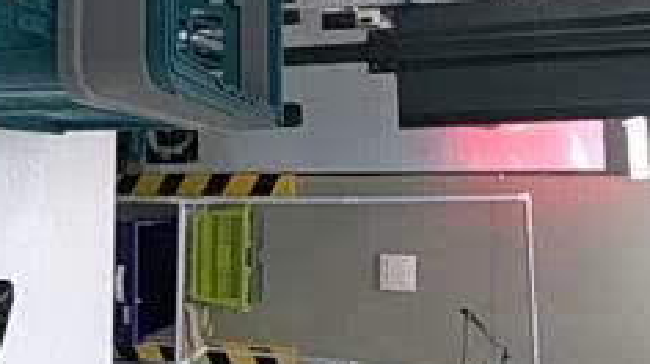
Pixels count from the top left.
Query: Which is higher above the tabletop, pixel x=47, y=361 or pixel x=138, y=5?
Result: Pixel x=138, y=5
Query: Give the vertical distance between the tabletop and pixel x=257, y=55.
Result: ~21.7 cm
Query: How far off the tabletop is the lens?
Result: ~34.6 cm
